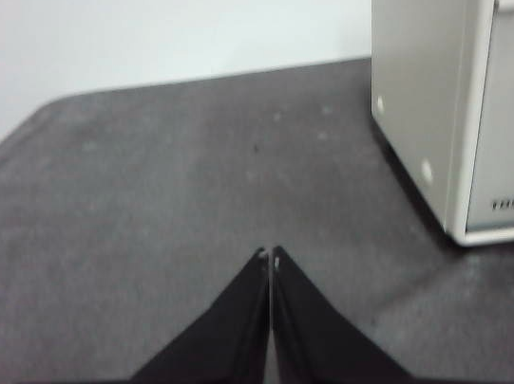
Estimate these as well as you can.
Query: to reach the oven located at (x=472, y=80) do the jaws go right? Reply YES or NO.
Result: YES
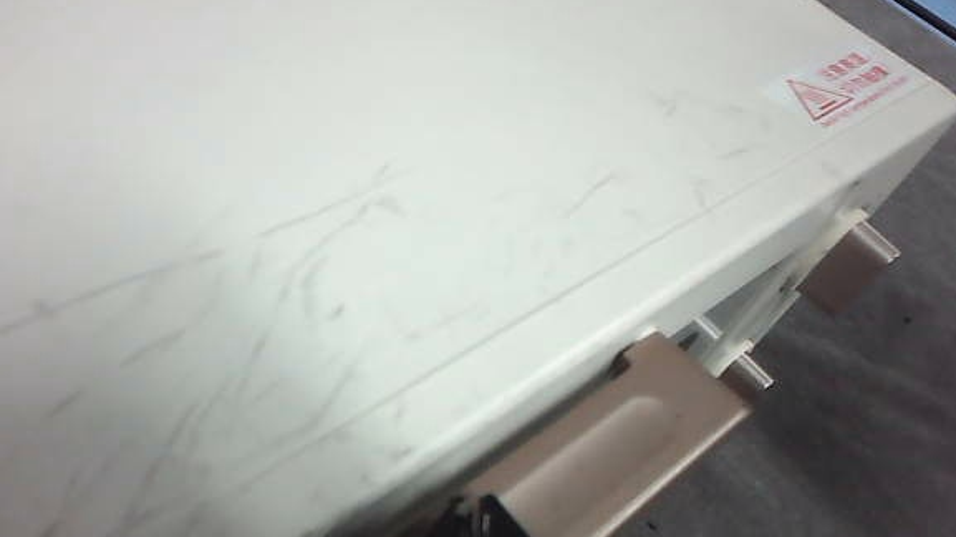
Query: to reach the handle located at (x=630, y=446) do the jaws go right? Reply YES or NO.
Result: YES
